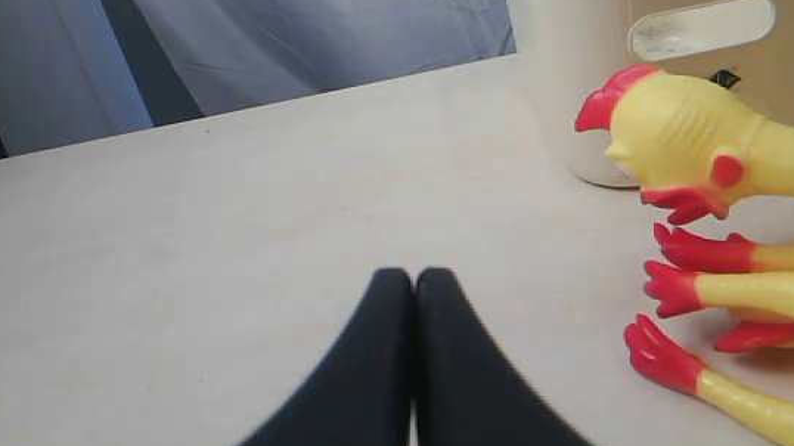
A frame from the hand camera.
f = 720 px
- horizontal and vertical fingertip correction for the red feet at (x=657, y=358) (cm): 10.8 right, 13.7 down
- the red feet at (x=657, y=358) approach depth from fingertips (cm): 16.5
